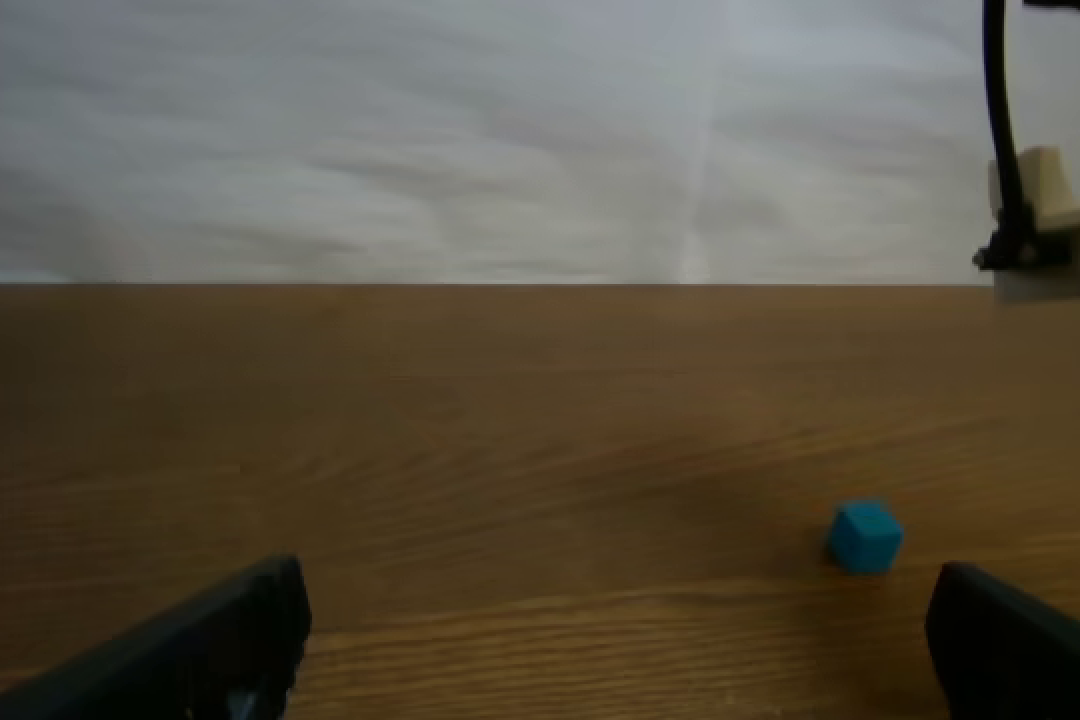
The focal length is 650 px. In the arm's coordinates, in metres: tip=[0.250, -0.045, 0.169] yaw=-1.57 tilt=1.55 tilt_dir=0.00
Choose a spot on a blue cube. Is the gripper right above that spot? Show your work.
Blue cube: pixel (867, 537)
Going straight down, the gripper lands: below the picture
Error right in the picture ≈ 0.139 m
Error up in the picture ≈ 0.198 m
Picture right, in the arm's axes = (cos(yaw), sin(yaw)) = (cos(-1.57), sin(-1.57)) = (0.001, -1.000)
Picture up, in the arm's axes = (-sin(yaw), cos(yaw)) = (1.000, 0.001)
Move = error right × picture right + error up × picture up = 0.139 × (0.001, -1.000) + 0.198 × (1.000, 0.001) = (0.198, -0.139) m
Goal = tip + move = (0.250, -0.045) + (0.198, -0.139) = (0.448, -0.184) m
Length of the move = √(0.198² + (-0.139)²) = 0.242 m
Lined up (within 0.02 m)? 0.242 ≥ 0.02, so no
